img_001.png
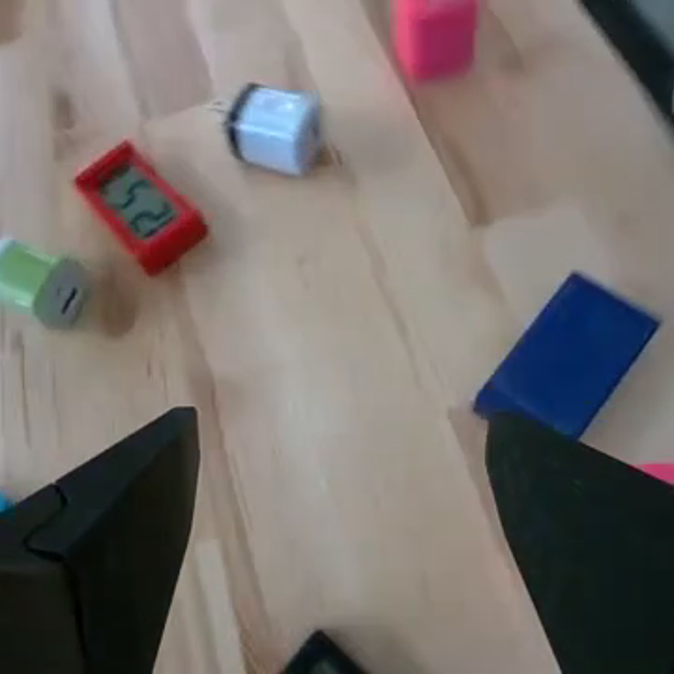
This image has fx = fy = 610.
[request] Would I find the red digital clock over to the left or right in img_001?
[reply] Left
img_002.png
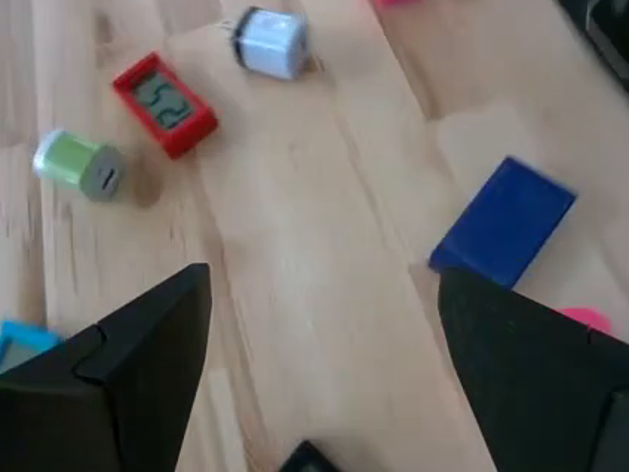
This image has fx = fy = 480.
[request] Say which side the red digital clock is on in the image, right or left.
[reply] Left
